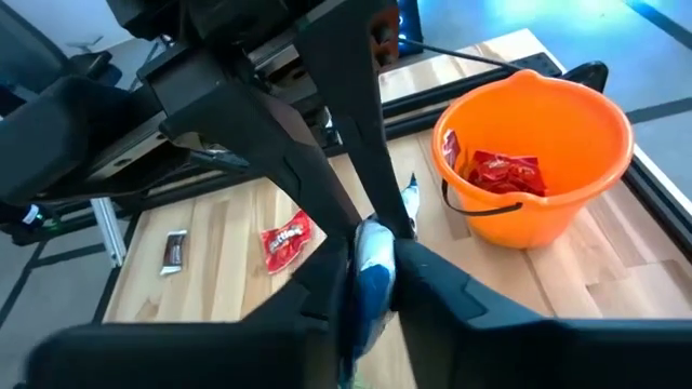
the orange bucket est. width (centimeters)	16.7
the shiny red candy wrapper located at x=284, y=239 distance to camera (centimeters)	48.1
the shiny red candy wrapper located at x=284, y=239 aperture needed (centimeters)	4.7
